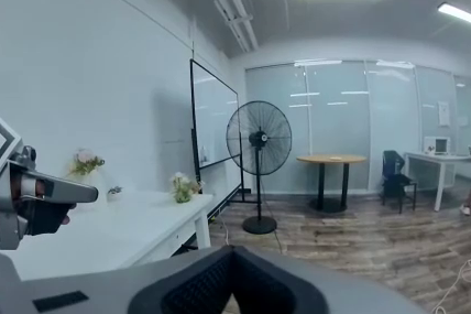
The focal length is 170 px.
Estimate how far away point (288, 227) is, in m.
1.827
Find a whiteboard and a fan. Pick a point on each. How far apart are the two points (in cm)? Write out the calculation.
Whiteboard: at (216, 103), depth ≈ 162.7 cm
Fan: at (258, 130), depth ≈ 179.9 cm
Gap in the image plane ≈ 51.1 cm
Depth gap = 179.9 - 162.7 = 17.2 cm
Straight-line distance = √(gap in the image plane² + depth gap²) = √(51.1² + 17.2²) = 53.9 cm
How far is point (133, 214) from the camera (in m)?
0.634
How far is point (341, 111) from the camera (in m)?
2.516
